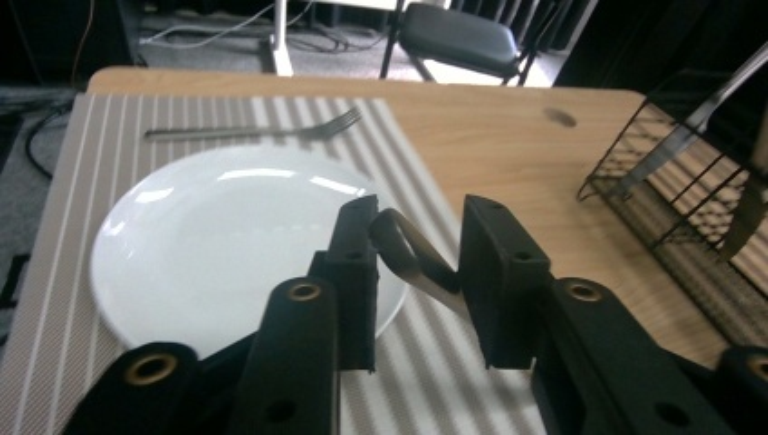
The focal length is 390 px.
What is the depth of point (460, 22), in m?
1.258
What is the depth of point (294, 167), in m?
0.332
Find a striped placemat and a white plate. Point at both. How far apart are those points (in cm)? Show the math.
Striped placemat: pixel (433, 394), depth ≈ 23.5 cm
White plate: pixel (216, 231), depth ≈ 28.1 cm
Offset across the image ≈ 17.8 cm
Depth offset = 28.1 - 23.5 = 4.6 cm
Total distance = √(offset across the image² + depth offset²) = √(17.8² + 4.6²) = 18.4 cm
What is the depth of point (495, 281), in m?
0.080
